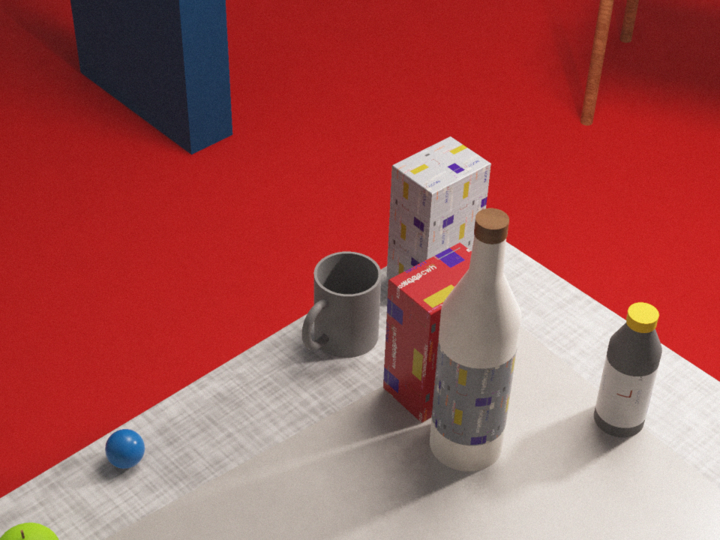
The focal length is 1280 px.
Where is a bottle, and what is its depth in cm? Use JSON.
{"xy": [629, 373], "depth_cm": 127.6}
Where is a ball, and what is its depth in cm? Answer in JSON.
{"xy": [124, 448], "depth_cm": 126.9}
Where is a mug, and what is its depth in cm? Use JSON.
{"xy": [344, 313], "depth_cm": 137.6}
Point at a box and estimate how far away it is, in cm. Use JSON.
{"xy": [434, 203], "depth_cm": 139.0}
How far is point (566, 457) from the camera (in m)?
1.315
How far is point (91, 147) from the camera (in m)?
2.723
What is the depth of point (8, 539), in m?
1.156
